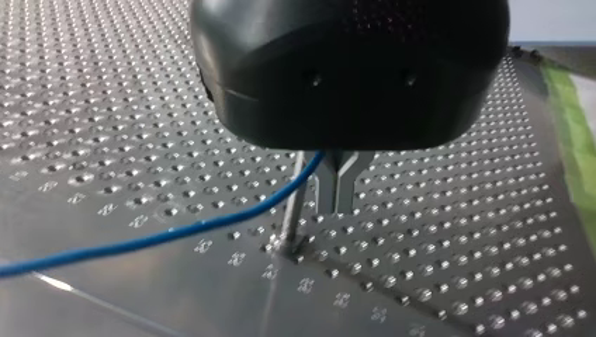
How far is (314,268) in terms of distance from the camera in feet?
0.77

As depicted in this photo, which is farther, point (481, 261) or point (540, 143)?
point (540, 143)

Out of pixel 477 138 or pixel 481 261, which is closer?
pixel 481 261

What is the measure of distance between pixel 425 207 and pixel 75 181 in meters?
0.23

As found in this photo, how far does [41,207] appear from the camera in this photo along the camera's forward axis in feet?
0.77

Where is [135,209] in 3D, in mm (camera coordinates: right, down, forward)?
(-96, 16, 246)

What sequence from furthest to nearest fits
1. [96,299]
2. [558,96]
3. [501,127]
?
[558,96], [501,127], [96,299]

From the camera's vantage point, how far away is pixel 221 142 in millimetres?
321

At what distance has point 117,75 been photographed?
376mm

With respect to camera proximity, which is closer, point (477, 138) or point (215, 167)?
point (215, 167)

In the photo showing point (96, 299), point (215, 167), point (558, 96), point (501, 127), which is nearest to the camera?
point (96, 299)

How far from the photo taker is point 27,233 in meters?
0.22

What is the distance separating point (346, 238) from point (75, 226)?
152 millimetres

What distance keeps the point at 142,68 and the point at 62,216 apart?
208mm

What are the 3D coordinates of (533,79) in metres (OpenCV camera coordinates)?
(0.321, -0.143, 0.597)

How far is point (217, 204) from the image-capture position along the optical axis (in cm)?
26.5

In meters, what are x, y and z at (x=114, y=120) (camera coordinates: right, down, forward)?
(-0.142, -0.047, 0.323)

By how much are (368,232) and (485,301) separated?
7.6 centimetres

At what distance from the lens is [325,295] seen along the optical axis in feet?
0.73

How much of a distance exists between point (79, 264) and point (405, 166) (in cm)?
24.0

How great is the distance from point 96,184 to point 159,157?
4.6cm

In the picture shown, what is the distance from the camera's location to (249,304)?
209 mm

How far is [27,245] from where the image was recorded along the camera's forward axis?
0.697ft
